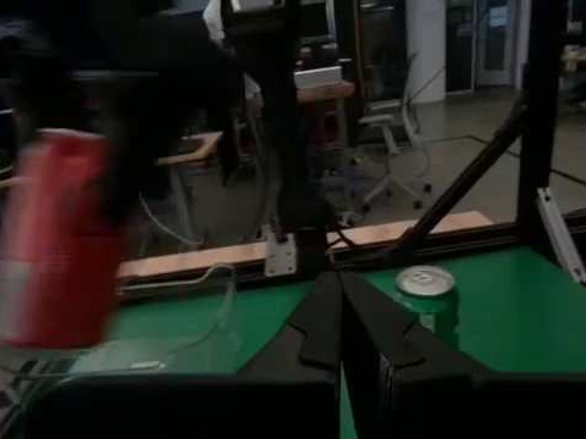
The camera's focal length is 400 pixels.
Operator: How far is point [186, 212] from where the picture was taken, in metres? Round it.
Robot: The depth is 2.80m.
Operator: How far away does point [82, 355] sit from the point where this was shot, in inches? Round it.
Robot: I'd say 22in.
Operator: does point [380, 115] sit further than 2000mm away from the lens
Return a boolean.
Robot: true
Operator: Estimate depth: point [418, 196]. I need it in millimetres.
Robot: The camera is 3298mm from point [418, 196].
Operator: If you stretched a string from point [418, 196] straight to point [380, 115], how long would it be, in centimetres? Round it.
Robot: 75cm
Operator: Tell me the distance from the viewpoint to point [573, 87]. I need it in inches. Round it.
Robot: It's roughly 179in from the lens.
